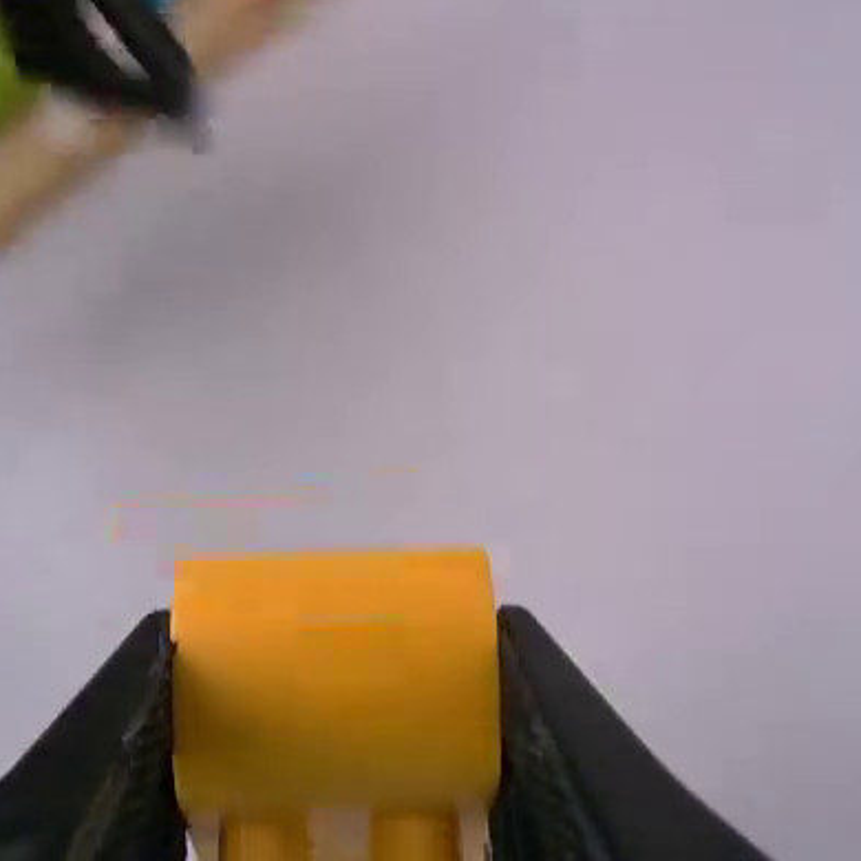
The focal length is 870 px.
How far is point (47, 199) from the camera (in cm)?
48.3
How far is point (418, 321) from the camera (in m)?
0.33
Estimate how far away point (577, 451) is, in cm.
28.3
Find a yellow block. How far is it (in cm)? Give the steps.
Location: (336, 683)
Edge pixels: (332, 555), (338, 807)
Size in pixels = sqrt((338 - 332)^2 + (807 - 555)^2) = 252 px
Actual size ≈ 2.3 cm
Depth = focal length * actual size / size in pixels = 870 * 2.3 / 252 = 7.9 cm
